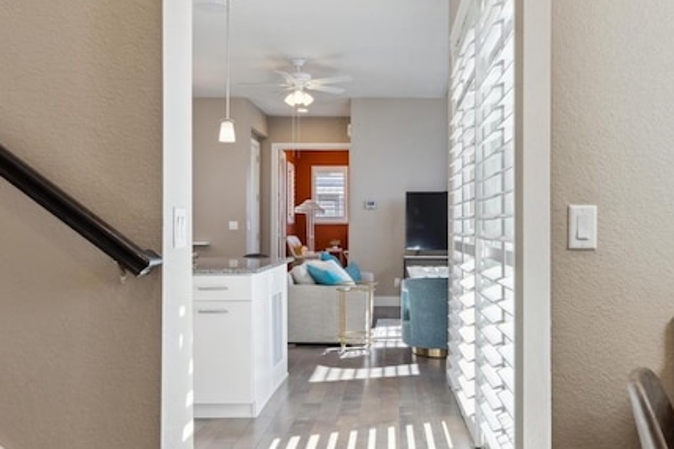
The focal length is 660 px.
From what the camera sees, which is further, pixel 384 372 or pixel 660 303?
pixel 384 372

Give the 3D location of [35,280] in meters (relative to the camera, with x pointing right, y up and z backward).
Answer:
(-0.86, -0.16, -1.95)

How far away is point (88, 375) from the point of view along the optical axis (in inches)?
76.0

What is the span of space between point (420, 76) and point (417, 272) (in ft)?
8.36

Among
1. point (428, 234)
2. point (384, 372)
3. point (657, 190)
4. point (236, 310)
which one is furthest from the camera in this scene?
point (428, 234)

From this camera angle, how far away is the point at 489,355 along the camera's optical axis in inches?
118

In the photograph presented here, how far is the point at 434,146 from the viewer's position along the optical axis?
913 cm

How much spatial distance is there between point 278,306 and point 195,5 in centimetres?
251

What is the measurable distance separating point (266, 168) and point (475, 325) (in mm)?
7896

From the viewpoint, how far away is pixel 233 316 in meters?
3.96

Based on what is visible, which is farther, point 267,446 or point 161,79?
point 267,446

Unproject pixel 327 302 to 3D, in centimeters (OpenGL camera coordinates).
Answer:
(-8, -75, -634)

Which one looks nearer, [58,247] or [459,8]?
[58,247]

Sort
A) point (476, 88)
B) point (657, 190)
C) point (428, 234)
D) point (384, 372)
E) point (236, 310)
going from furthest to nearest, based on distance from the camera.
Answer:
point (428, 234) > point (384, 372) > point (236, 310) > point (476, 88) > point (657, 190)

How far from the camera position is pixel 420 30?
19.8 feet

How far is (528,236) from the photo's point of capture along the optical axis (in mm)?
1879

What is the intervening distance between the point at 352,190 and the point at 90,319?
730cm

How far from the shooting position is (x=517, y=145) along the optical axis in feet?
6.84

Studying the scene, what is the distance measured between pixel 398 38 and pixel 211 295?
3.47m

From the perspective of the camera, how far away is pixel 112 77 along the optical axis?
75.8 inches

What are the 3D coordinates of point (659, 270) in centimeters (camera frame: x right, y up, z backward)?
(85, -12, -167)

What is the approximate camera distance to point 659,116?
168 cm

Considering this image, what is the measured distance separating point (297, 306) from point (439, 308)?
1461 millimetres
